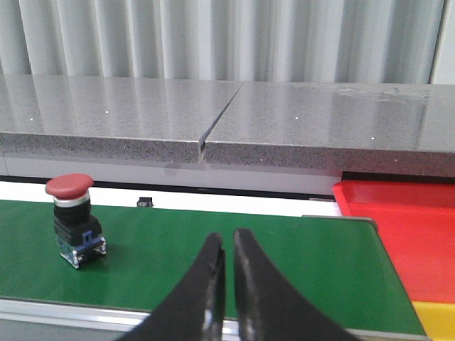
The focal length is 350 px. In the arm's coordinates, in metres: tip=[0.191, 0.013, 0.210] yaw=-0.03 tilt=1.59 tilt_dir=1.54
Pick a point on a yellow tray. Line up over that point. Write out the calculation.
Yellow tray: at (436, 316)
Going straight down, the gripper lands: below the image
Gap right in the image: about 0.188 m
Gap up in the image: about 0.156 m
Image right, in the arm's axes = (cos(yaw), sin(yaw)) = (cos(-0.03), sin(-0.03)) = (1.000, -0.030)
Image up, in the arm's axes = (-sin(yaw), cos(yaw)) = (0.030, 1.000)
Move = gap right * image right + gap up * image up = 0.188 * (1.000, -0.030) + 0.156 * (0.030, 1.000) = (0.193, 0.150) m
Goal = tip + move = (0.191, 0.013) + (0.193, 0.150) = (0.384, 0.163) m
Distance to move = sqrt(0.193^2 + 0.150^2) = 0.244 m
Lined up already (within 0.02 m)? 0.244 >= 0.02, so no
